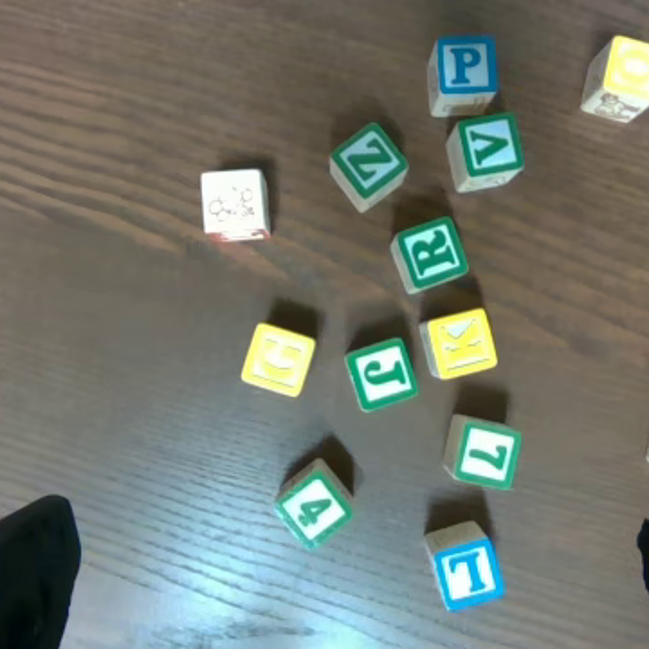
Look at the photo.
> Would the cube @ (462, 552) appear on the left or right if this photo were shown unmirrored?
right
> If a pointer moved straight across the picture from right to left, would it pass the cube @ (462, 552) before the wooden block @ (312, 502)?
yes
